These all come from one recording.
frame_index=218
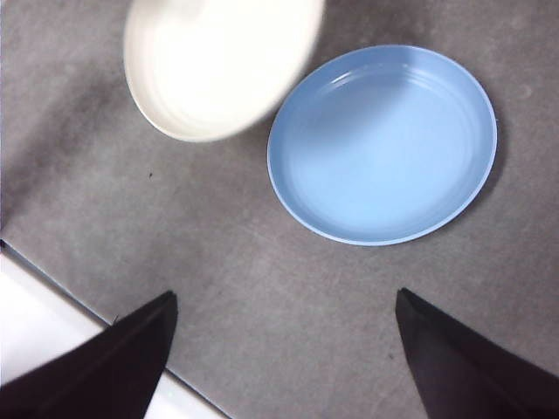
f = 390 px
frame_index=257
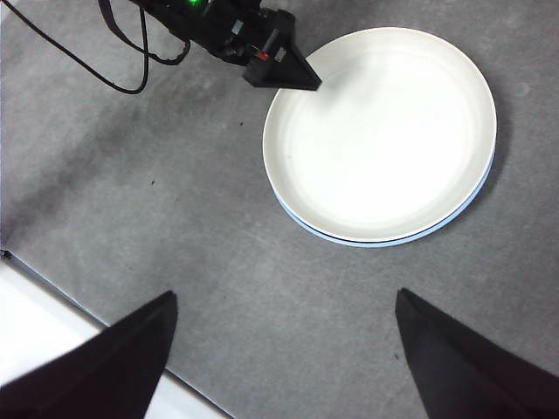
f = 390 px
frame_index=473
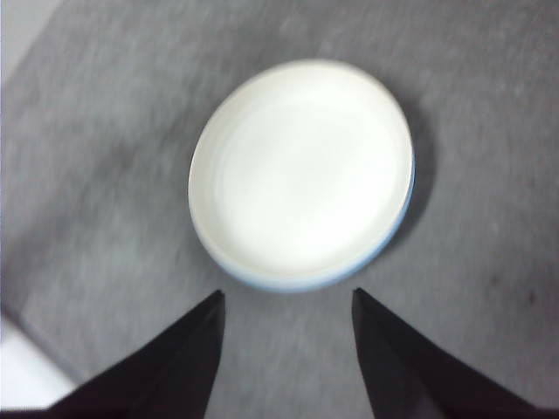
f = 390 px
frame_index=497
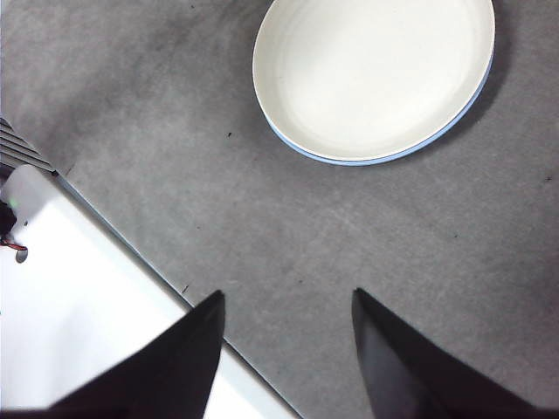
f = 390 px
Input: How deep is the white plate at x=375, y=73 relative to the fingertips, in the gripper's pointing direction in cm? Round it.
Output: 26 cm from the fingertips.
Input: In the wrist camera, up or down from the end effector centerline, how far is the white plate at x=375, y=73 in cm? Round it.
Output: Target offset 6 cm up.
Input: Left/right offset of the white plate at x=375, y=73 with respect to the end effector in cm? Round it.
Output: My estimate is 8 cm right.
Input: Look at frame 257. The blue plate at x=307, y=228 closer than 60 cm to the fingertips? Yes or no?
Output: Yes
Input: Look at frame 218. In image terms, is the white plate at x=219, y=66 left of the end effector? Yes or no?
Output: Yes
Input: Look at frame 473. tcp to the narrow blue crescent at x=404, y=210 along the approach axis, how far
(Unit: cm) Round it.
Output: Around 17 cm forward.
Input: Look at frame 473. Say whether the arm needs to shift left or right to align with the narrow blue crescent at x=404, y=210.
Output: Hmm, right.
